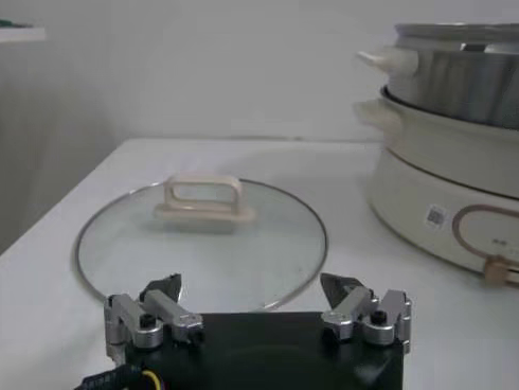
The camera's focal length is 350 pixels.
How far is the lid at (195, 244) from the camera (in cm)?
38.9
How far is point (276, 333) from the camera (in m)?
0.157
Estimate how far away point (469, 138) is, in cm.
29.7
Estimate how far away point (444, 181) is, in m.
0.328
